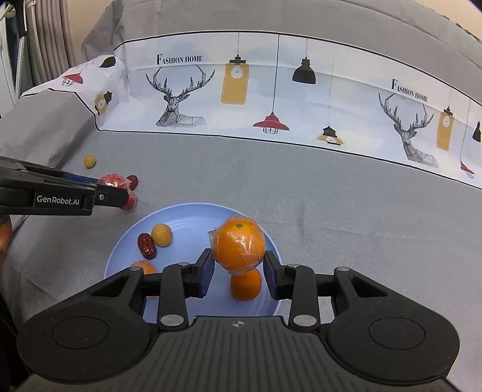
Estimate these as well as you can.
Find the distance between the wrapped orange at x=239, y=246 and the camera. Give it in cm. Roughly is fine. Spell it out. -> thirteen centimetres
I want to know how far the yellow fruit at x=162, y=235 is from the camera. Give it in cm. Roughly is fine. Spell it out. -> twenty-six centimetres
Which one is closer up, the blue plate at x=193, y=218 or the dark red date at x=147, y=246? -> the dark red date
